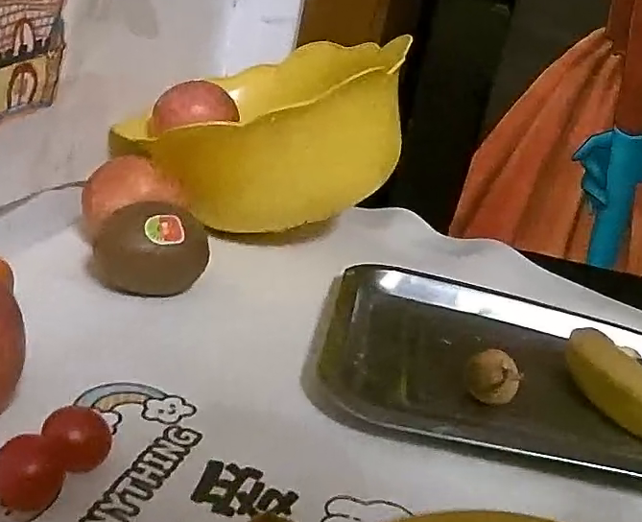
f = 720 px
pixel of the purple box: not in frame
farther object (the spot at (323, 157) | the spot at (84, 433)): spot at (323, 157)
stickered kiwi (x, y): (150, 249)
the spot at (38, 111) vs the spot at (133, 112) nearer camera: spot at (38, 111)
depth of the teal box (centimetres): not in the image
